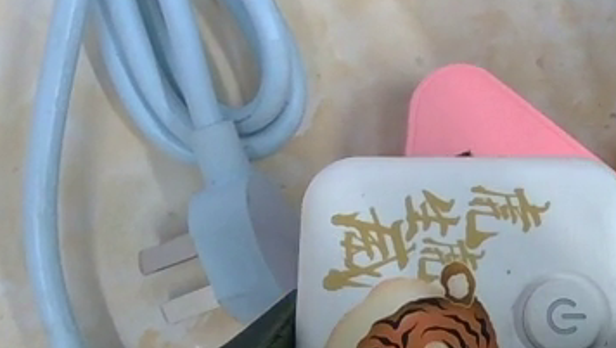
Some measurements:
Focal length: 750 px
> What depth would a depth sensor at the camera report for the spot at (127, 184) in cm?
21.2cm
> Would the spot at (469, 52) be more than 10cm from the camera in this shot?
Yep
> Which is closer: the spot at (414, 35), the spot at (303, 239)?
The spot at (303, 239)
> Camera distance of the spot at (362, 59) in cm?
22.9cm
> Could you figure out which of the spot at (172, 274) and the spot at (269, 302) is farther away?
The spot at (172, 274)
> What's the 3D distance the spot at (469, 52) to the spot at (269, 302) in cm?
10.6cm
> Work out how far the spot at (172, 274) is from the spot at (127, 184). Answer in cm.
2.6cm
